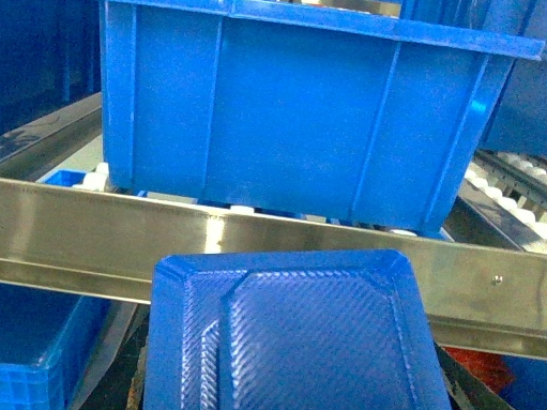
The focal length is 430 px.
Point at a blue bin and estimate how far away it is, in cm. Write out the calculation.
Position in the image: (206, 71)
Opposite edges: (104, 81), (481, 134)
Span in the image = sqrt((481 - 104)^2 + (134 - 81)^2) = 381 px
Actual span: about 31.1 cm
Depth = focal length * actual span / span in the image = 430 * 31.1 / 381 = 35.1 cm
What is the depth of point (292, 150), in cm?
36.3
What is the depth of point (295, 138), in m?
0.359
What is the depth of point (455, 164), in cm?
36.3
